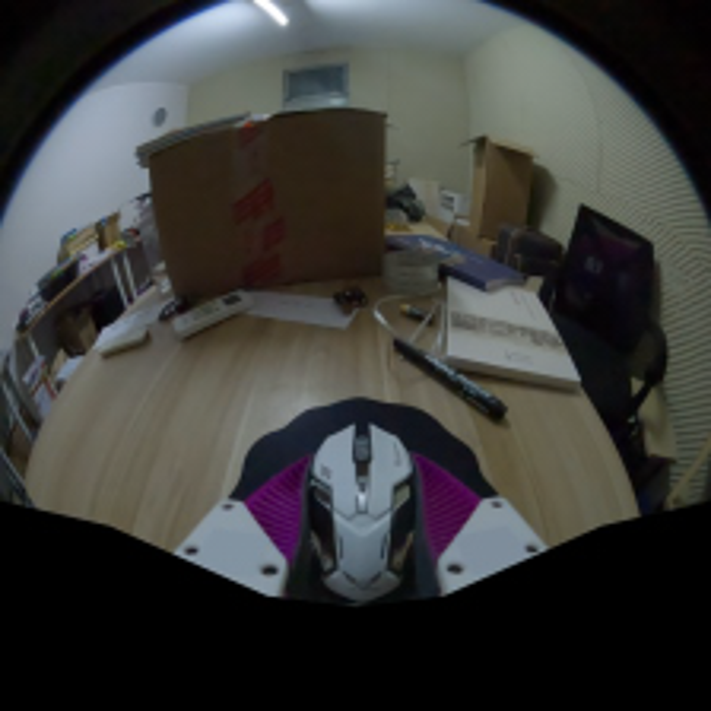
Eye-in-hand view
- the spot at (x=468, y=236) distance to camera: 2.055m.
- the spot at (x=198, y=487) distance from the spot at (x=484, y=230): 2.197m.
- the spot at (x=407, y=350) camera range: 0.297m.
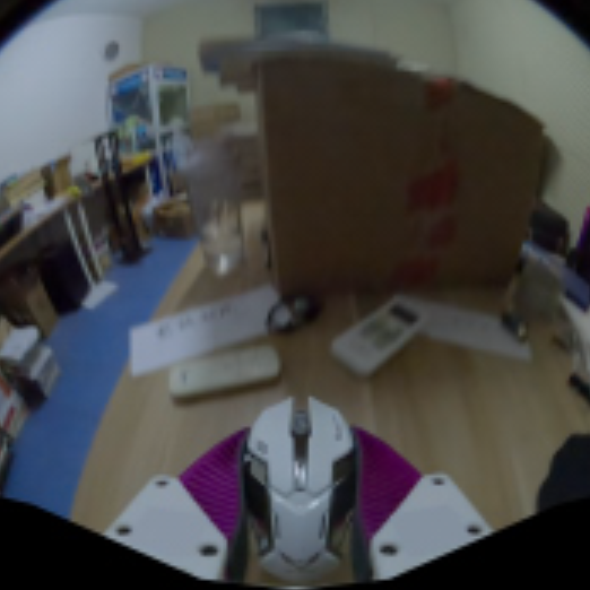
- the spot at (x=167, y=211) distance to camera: 2.409m.
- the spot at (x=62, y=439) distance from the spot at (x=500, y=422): 1.494m.
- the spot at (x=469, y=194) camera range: 0.328m.
